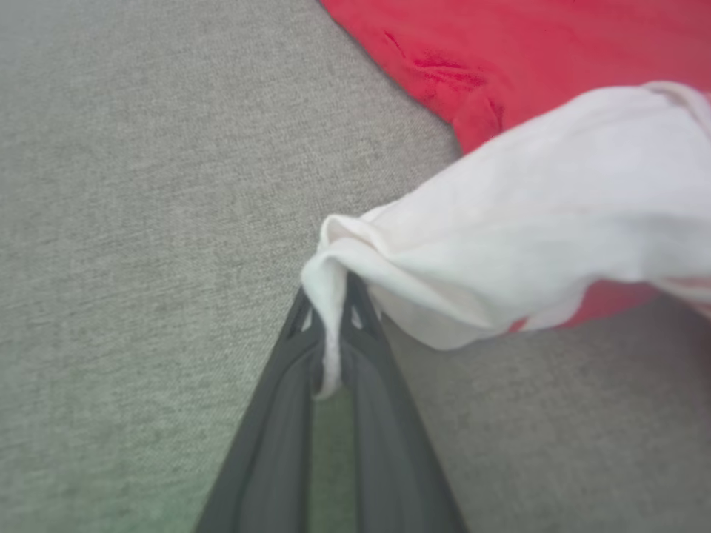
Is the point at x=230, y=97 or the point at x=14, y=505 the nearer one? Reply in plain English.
The point at x=14, y=505, by the look of it.
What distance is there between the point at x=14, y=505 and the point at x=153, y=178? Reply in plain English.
It's about 10.5 centimeters.
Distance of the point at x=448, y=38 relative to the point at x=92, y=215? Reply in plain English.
15.8 centimeters or so.
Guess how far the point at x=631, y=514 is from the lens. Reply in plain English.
Roughly 8.7 centimeters from the viewpoint.
